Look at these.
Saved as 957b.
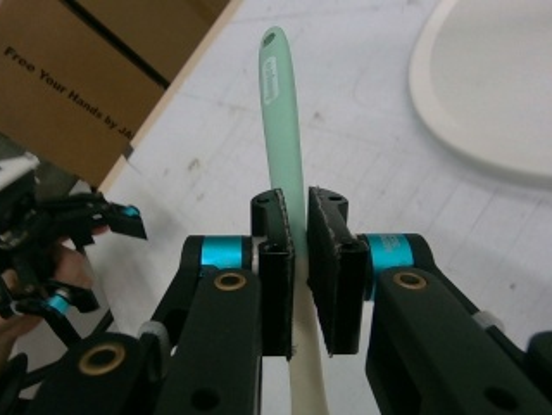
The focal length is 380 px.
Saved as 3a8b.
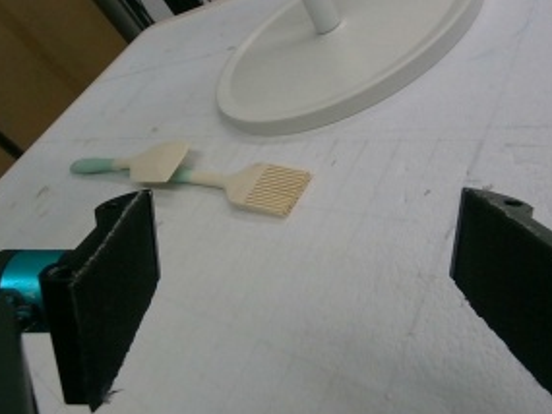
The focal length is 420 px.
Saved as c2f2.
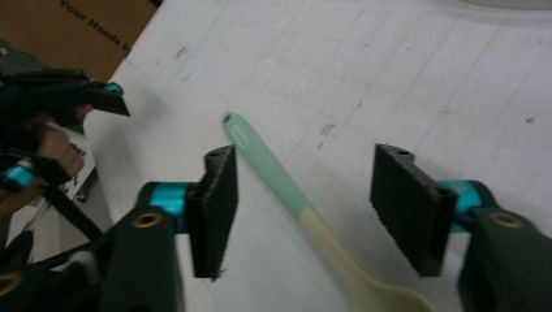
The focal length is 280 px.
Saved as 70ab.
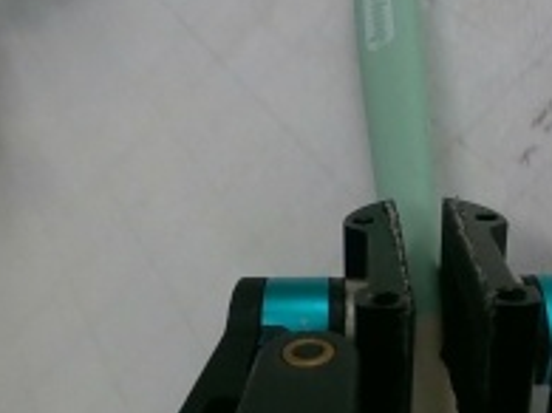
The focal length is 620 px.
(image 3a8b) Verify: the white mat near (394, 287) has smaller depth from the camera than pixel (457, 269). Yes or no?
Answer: No.
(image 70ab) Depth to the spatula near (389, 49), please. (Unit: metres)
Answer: Approx. 0.133 metres.
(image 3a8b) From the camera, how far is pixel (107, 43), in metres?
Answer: Approx. 2.040 metres.
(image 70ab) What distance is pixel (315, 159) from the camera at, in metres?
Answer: Approx. 0.146 metres.
